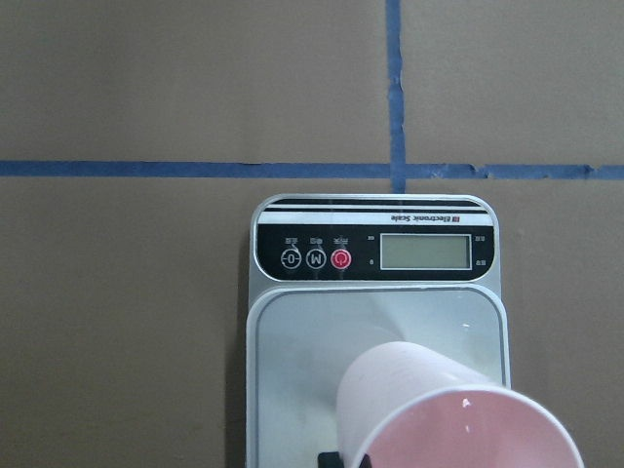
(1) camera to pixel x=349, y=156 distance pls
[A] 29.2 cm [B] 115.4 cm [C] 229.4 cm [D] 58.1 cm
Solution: A
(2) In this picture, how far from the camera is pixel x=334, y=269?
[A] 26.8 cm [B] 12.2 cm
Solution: A
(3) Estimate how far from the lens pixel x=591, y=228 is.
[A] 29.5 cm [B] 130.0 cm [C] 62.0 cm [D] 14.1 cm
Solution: A
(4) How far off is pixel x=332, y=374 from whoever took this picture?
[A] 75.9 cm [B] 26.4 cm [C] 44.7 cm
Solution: B
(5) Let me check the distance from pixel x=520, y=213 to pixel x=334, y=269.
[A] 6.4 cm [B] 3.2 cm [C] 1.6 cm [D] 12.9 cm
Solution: D
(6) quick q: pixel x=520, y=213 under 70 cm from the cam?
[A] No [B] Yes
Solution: B
